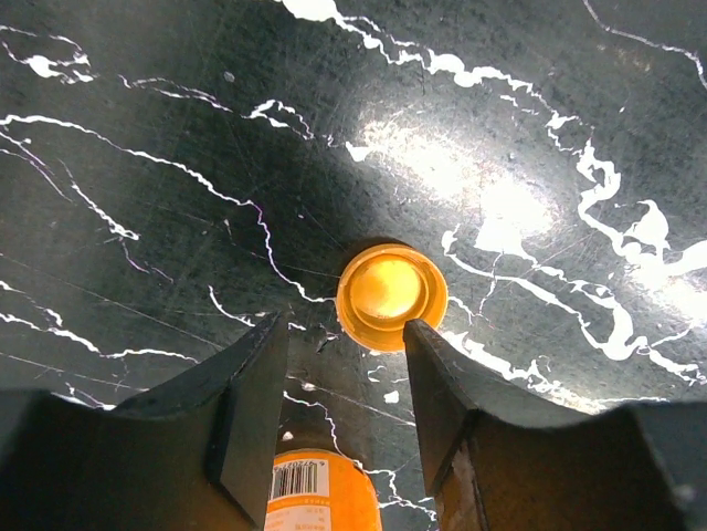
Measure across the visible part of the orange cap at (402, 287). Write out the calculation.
Actual span: about 4.2 cm
Edge pixels: (342, 325), (436, 266)
Span in the image = sqrt((436 - 342)^2 + (325 - 266)^2) = 111 px
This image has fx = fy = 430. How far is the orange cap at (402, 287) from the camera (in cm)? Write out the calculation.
Distance = focal length * actual span / span in the image = 430 * 4.2 / 111 = 16.3 cm
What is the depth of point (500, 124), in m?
0.15
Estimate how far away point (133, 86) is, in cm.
14.0
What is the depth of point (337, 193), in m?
0.16
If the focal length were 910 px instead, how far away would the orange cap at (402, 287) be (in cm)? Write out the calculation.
Distance = focal length * actual span / span in the image = 910 * 4.2 / 111 = 34.4 cm
